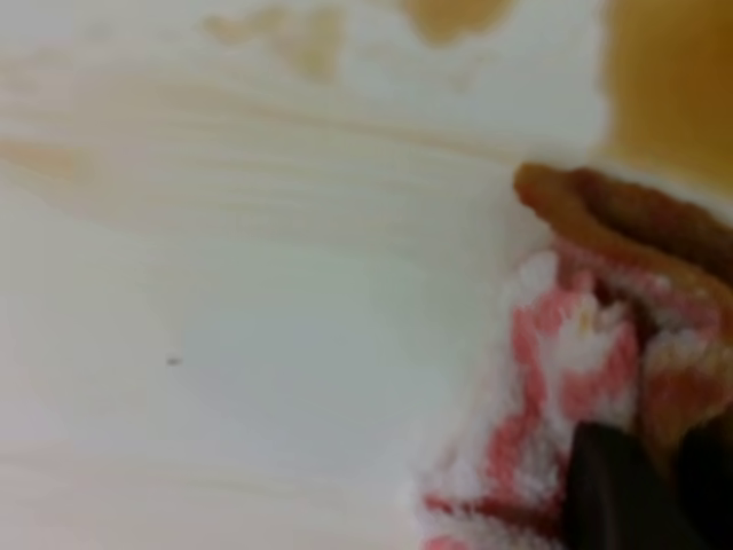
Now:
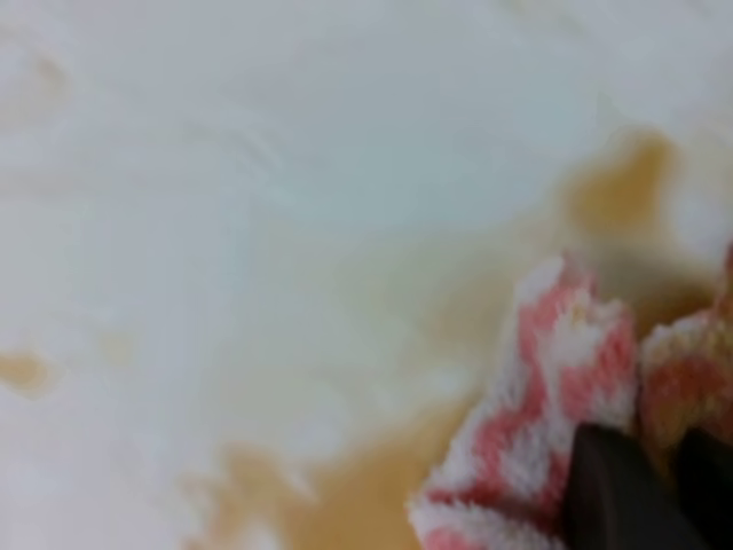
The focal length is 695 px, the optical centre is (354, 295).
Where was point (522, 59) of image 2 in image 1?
out of view
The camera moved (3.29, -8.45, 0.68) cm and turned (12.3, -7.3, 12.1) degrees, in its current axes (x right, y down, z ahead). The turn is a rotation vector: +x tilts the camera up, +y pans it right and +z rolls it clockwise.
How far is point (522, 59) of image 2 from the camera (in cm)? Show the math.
Match in image 1: out of view, so can't triangulate
Depth by eye ~ 14.1 cm
